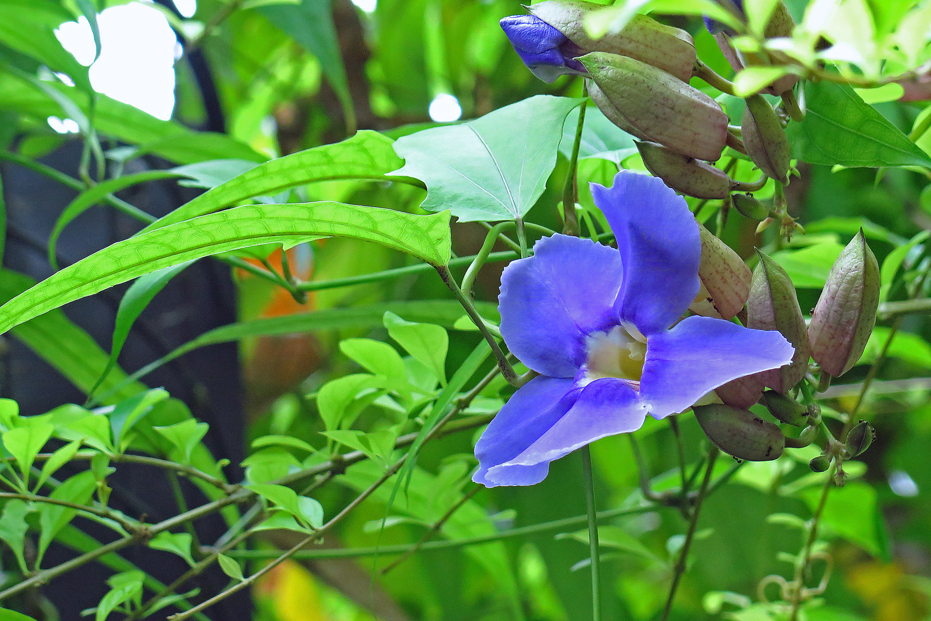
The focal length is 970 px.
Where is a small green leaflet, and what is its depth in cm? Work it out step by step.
Pixel: (489, 158)
Edge pixels: (392, 173), (580, 103)
Apparent span = √((580 − 392)² + (173 − 103)²) = 201 px
True span ≈ 4.9 cm
Depth = focal length × true span ÷ apparent span = 970 × 4.9 ÷ 201 = 23.6 cm
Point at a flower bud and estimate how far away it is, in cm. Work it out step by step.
Pixel: (657, 106)
Edge pixels: (579, 59), (722, 143)
Apparent span = √((722 − 579)² + (143 − 59)²) = 166 px
True span ≈ 3.5 cm
Depth = focal length × true span ÷ apparent span = 970 × 3.5 ÷ 166 = 20.5 cm
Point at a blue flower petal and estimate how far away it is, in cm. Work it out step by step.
Pixel: (651, 249)
Edge pixels: (634, 172), (667, 327)
Apparent span = √((667 − 634)² + (327 − 172)²) = 158 px
True span ≈ 3.2 cm
Depth = focal length × true span ÷ apparent span = 970 × 3.2 ÷ 158 = 19.6 cm
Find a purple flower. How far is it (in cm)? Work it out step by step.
Pixel: (610, 333)
Edge pixels: (484, 484), (697, 224)
Apparent span = √((697 − 484)² + (484 − 224)²) = 336 px
True span ≈ 6.9 cm
Depth = focal length × true span ÷ apparent span = 970 × 6.9 ÷ 336 = 19.9 cm
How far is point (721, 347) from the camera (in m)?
0.186
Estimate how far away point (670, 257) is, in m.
0.195
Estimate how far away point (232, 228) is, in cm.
20.1
